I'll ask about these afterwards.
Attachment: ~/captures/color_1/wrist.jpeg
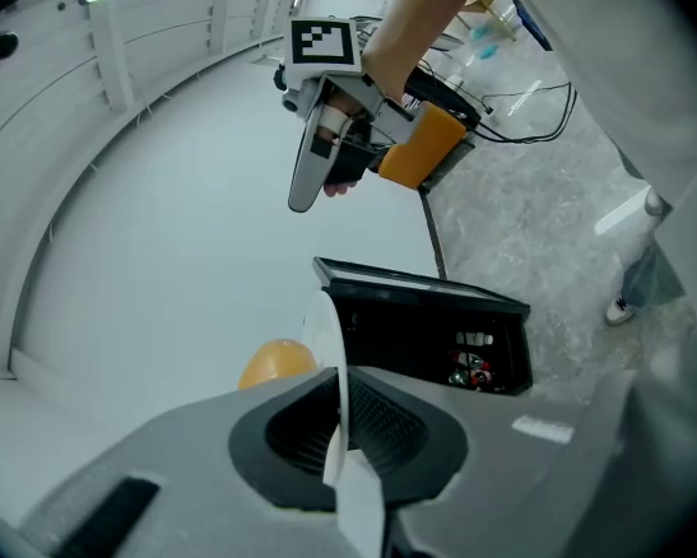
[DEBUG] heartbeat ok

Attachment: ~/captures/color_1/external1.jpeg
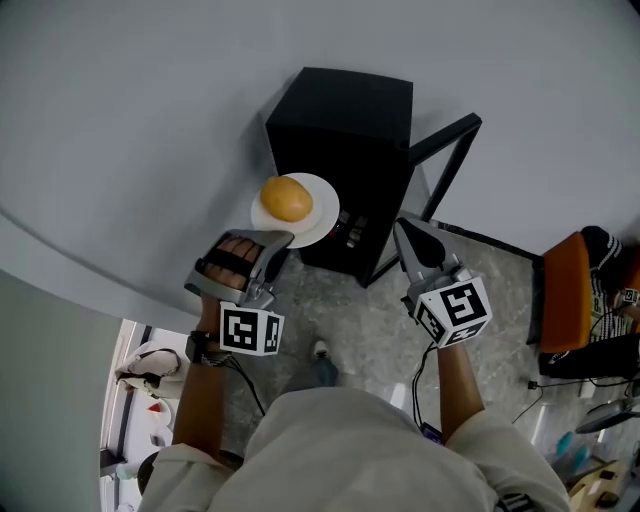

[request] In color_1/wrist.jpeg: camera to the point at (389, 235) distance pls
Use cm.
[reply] 121.6 cm
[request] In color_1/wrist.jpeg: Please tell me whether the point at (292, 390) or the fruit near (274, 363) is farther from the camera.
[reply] the fruit near (274, 363)
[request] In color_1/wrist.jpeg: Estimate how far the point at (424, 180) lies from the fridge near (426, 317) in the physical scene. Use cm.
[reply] 138.8 cm
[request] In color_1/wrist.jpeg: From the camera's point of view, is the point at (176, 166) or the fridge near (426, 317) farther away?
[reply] the point at (176, 166)
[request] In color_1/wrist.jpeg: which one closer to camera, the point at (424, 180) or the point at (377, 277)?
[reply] the point at (377, 277)
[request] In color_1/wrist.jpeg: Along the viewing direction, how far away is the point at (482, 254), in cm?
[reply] 107.4 cm
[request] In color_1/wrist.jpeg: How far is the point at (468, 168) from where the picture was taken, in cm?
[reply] 117.2 cm
